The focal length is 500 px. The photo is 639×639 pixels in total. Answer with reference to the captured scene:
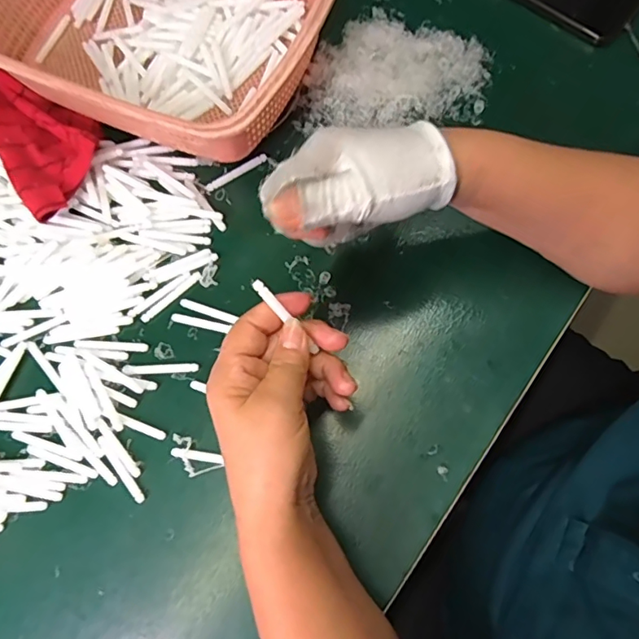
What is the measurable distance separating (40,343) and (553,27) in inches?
20.92

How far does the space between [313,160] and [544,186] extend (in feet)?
0.473

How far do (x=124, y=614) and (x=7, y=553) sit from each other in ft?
0.318

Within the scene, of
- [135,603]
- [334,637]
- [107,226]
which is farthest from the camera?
[107,226]

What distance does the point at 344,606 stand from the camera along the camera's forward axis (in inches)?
11.04

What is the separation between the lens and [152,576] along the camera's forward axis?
35.0 centimetres

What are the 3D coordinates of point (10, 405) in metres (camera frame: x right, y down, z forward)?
(-0.239, 0.068, 0.395)

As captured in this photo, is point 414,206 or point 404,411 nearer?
point 414,206

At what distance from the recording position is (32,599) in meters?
0.350

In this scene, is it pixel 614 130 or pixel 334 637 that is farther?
pixel 614 130

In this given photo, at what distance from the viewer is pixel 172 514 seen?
1.187 feet

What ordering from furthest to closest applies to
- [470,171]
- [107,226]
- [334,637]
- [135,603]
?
1. [107,226]
2. [135,603]
3. [470,171]
4. [334,637]

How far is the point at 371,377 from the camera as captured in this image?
0.382 meters

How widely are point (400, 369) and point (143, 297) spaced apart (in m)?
0.215

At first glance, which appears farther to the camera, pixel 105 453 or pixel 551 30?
pixel 551 30

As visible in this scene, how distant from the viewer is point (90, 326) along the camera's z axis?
409mm

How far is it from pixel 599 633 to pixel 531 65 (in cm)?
45.6

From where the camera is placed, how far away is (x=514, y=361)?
37.3cm

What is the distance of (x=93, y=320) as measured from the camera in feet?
1.344

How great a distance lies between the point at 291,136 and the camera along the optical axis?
1.479ft

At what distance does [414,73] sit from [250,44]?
5.99 inches

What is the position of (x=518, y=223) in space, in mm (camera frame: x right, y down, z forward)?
(136, -64, 333)

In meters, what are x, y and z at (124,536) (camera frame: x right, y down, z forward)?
(-0.140, 0.157, 0.359)
